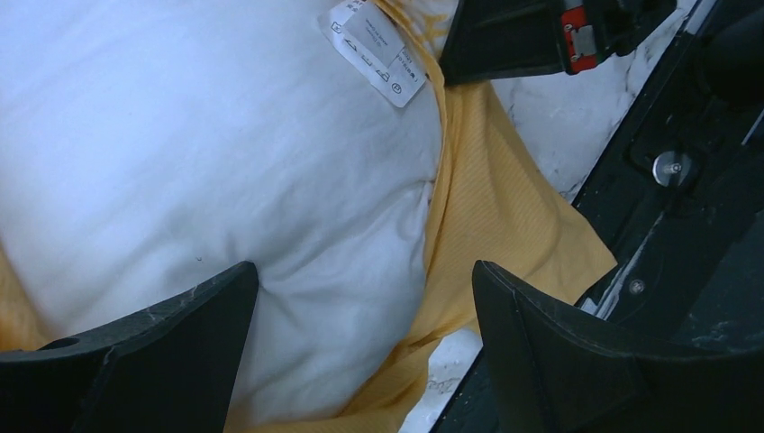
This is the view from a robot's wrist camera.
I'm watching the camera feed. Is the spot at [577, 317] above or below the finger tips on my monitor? Below.
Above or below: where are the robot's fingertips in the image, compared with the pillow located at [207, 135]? Below.
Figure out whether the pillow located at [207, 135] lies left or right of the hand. Left.
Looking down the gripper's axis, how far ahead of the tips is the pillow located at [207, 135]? About 0.036m.
